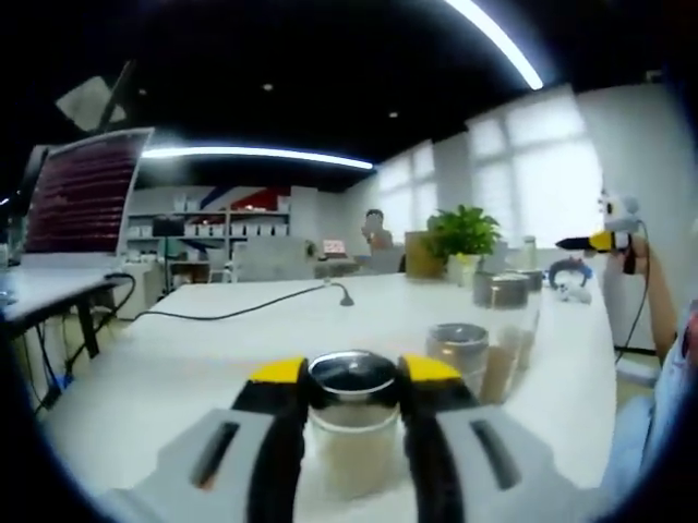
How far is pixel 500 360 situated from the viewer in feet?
0.506

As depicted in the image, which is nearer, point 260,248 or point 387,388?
point 387,388

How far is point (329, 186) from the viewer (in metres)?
5.645

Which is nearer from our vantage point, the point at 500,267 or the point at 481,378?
the point at 481,378

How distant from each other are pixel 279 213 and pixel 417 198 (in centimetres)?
309.5

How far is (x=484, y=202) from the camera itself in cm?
243.1

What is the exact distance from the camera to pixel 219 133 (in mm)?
2763

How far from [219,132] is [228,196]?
2.058m

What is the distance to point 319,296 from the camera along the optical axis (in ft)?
2.384

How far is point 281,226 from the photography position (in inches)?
197.56

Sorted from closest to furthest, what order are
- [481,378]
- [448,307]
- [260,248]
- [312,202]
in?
1. [481,378]
2. [448,307]
3. [260,248]
4. [312,202]

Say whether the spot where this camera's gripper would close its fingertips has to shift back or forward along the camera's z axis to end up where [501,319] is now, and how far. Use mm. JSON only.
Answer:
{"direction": "forward", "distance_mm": 31}

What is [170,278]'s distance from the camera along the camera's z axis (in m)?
3.759

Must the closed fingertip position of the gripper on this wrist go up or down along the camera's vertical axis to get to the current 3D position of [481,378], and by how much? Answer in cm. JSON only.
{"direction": "down", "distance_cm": 3.3}

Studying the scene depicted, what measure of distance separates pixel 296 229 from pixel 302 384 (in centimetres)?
529.9

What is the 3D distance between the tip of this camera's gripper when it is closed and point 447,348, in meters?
0.061

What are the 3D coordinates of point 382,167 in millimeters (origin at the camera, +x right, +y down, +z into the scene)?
(550, -1865, 4368)

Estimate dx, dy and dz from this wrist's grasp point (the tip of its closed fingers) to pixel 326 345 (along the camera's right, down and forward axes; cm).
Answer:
(-4.2, 8.7, 21.3)

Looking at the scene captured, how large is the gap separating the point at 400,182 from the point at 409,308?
12.112 feet

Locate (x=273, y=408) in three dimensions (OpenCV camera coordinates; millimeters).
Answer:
(-28, 51, 61)

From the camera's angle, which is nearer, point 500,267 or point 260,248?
point 500,267

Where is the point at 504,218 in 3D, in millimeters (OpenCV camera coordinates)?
(1727, -465, 2203)

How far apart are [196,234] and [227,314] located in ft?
16.064

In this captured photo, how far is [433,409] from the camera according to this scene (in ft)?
0.197

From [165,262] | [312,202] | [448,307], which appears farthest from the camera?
[312,202]

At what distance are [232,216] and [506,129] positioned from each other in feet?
17.308

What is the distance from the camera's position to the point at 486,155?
90.84 inches
